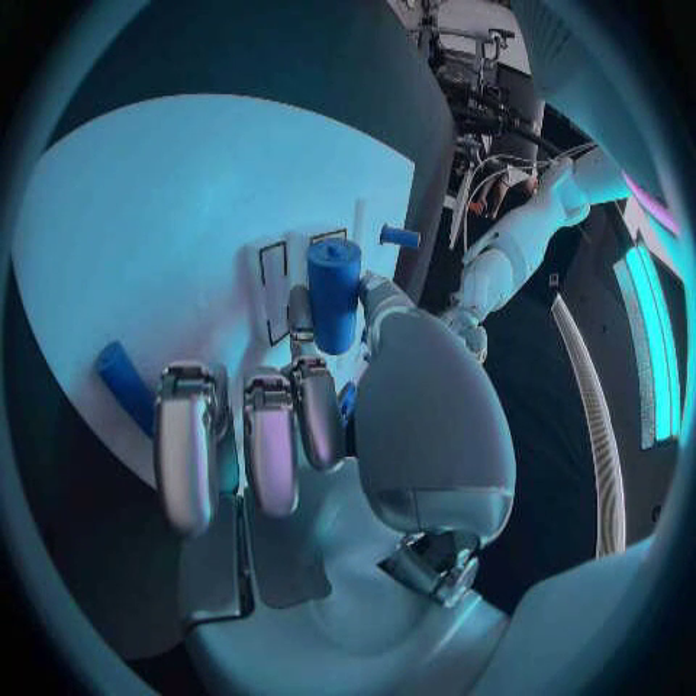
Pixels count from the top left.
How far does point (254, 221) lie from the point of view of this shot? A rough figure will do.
10 centimetres.
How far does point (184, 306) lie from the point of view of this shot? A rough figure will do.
8 centimetres.
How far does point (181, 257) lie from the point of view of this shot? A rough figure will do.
7 centimetres.
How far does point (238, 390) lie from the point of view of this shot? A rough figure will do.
13 centimetres.
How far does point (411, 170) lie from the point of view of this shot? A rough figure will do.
24 centimetres.
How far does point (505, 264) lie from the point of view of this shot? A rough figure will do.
29 centimetres.
